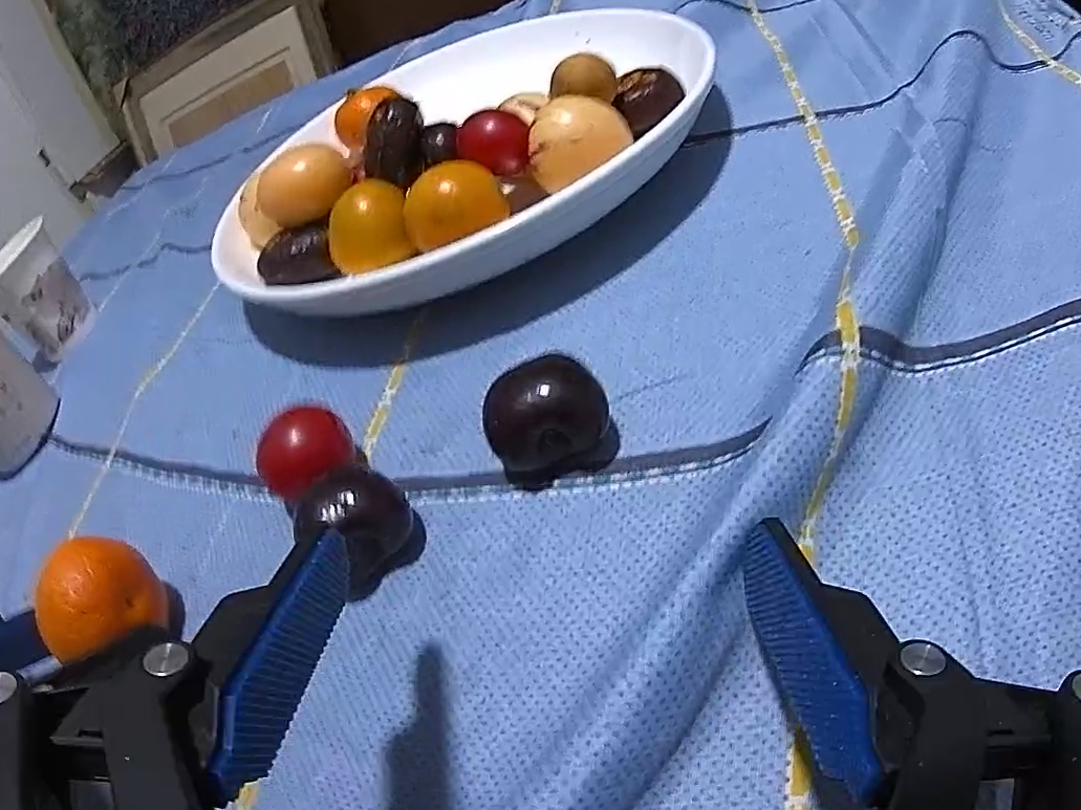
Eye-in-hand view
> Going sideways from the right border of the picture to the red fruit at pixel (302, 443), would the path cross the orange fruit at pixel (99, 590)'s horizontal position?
no
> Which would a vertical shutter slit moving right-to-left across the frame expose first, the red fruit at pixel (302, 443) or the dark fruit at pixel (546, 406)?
the dark fruit
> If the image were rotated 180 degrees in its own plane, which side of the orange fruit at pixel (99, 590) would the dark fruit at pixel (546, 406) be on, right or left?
left
